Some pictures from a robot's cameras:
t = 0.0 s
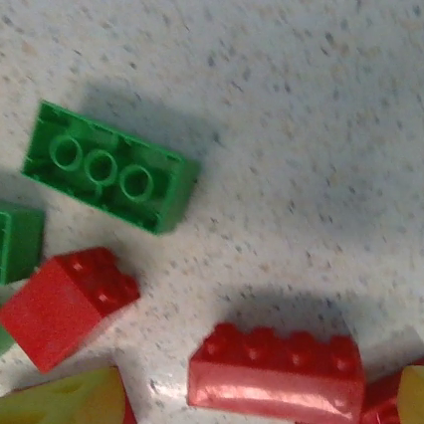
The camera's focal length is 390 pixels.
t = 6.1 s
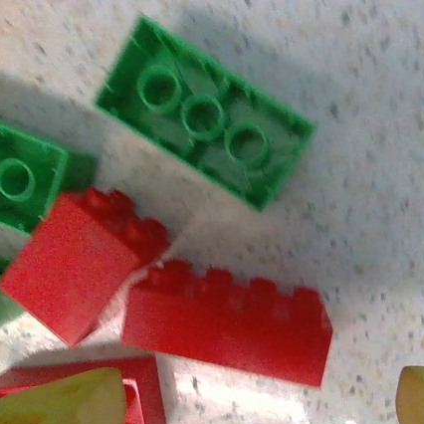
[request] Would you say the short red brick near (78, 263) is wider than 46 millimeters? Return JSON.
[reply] {"value": false}
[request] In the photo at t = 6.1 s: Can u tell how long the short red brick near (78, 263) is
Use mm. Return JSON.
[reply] {"value_mm": 49}
